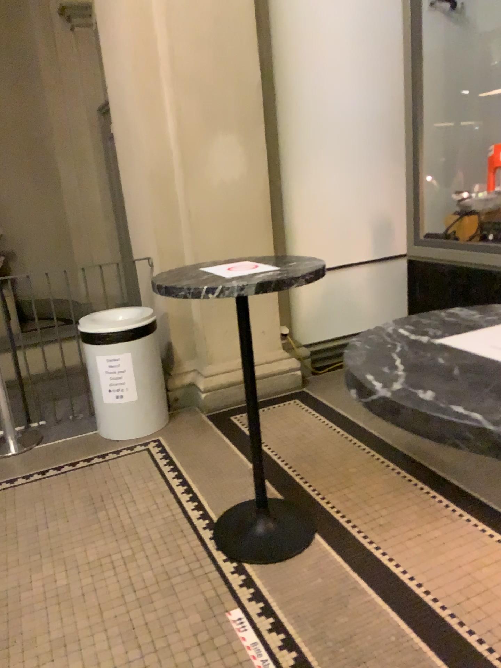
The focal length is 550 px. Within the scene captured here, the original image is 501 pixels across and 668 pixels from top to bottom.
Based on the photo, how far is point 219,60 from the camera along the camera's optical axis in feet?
10.6

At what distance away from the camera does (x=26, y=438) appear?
3414 millimetres

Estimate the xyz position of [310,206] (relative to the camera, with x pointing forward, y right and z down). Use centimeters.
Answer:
(396, 44, -87)

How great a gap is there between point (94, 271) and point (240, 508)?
1.92 m

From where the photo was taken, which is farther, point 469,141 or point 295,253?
point 469,141

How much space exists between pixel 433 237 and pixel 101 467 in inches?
87.0

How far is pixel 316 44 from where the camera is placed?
3740 millimetres

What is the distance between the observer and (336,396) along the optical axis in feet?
11.8

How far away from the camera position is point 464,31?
428 centimetres

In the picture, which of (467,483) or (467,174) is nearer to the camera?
(467,483)

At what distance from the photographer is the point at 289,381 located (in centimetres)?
378

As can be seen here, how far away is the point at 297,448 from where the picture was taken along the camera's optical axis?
2.99 m

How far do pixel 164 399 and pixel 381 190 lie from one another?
88.7 inches

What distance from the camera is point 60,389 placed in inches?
143

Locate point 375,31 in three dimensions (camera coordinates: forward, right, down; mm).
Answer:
(3932, 906, -2116)

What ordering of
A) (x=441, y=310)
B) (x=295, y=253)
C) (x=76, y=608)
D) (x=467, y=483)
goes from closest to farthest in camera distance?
(x=441, y=310) → (x=76, y=608) → (x=467, y=483) → (x=295, y=253)

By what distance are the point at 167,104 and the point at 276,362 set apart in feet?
5.90

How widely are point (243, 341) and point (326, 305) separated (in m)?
1.99

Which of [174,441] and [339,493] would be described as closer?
[339,493]

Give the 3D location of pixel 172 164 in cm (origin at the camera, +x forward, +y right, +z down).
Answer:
(326, -46, -96)

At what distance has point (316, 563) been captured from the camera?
6.83 feet

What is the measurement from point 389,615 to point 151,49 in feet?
10.00

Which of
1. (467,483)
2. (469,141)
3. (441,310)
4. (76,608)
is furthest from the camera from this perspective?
(469,141)
